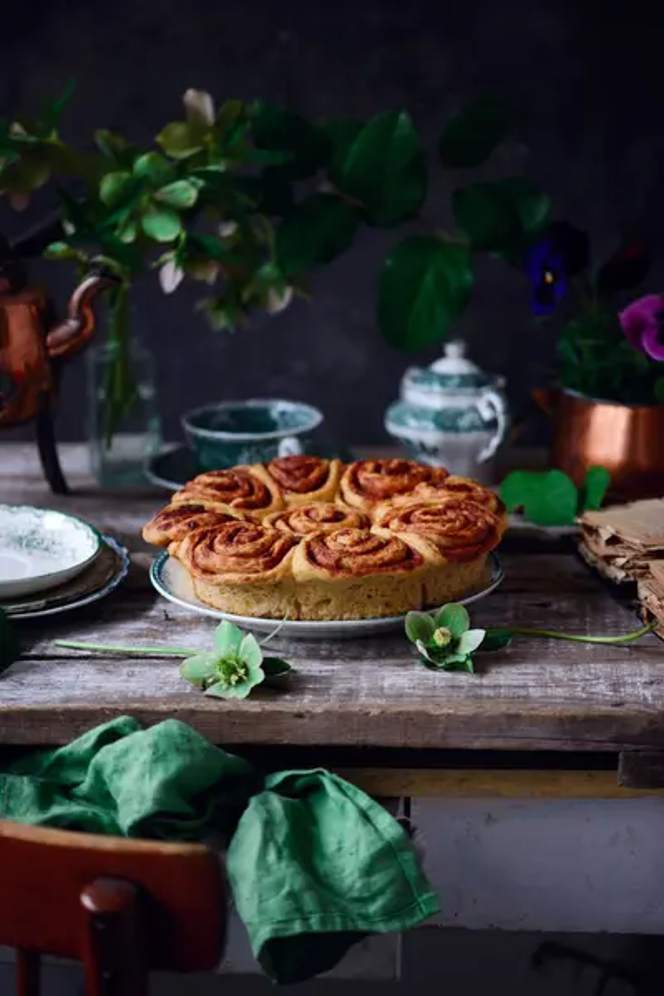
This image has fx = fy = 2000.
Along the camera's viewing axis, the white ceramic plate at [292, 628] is 1.36 m out.
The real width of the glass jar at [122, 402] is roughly 0.06 m.
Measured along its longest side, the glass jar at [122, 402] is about 0.17 m.
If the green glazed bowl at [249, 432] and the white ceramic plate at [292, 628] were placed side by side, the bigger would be the white ceramic plate.
